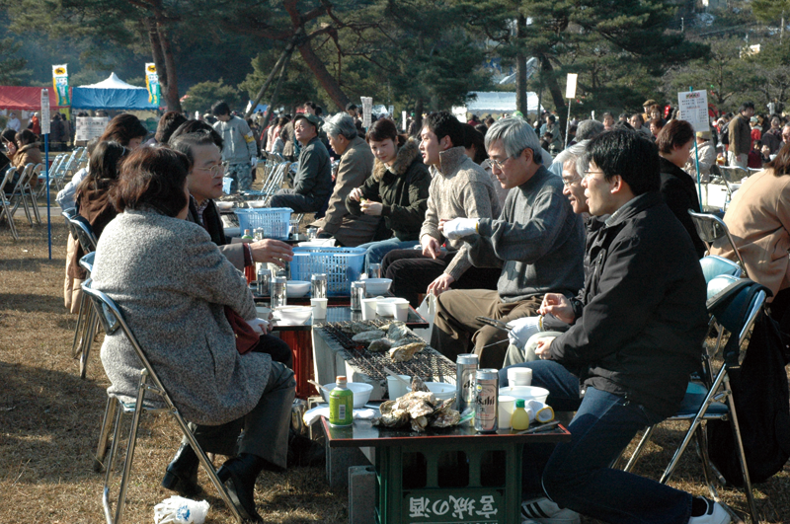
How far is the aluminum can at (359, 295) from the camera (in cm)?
393.0
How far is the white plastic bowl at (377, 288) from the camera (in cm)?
404.7
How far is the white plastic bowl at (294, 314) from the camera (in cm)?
355.1
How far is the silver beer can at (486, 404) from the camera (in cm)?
224.4
